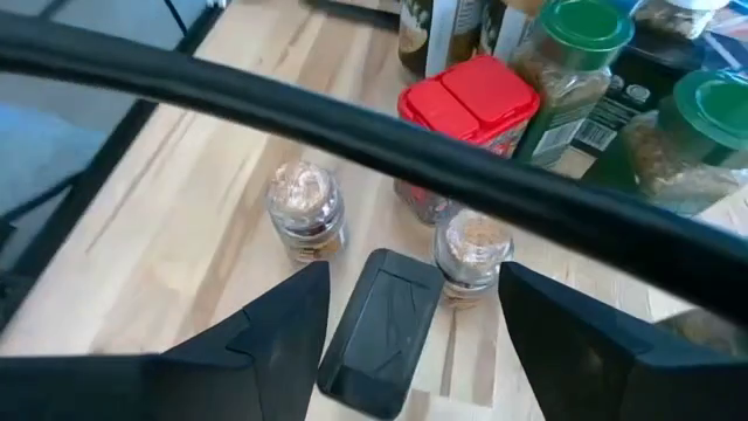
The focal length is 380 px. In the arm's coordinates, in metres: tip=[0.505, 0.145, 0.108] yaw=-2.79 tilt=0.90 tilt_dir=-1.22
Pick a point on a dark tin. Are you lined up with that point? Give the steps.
Dark tin: at (383, 318)
Where the gripper would land if it went straight down: (410, 309)
Offset right in the image ≈ -0.010 m
Offset up in the image ≈ -0.004 m
Image right, in the arm's axes = (cos(yaw), sin(yaw)) = (cos(-2.79), sin(-2.79)) = (-0.939, -0.344)
Image up, in the arm's axes = (-sin(yaw), cos(yaw)) = (0.344, -0.939)
Move = offset right · image right + offset up · image up = -0.010 · (-0.939, -0.344) + (-0.004) · (0.344, -0.939) = (0.008, 0.007) m
Goal = tip + move = (0.505, 0.145) + (0.008, 0.007) = (0.513, 0.152) m
Length of the move = √(0.008² + 0.007²) = 0.011 m
Lined up (within 0.02 m)? 0.011 < 0.02, so yes
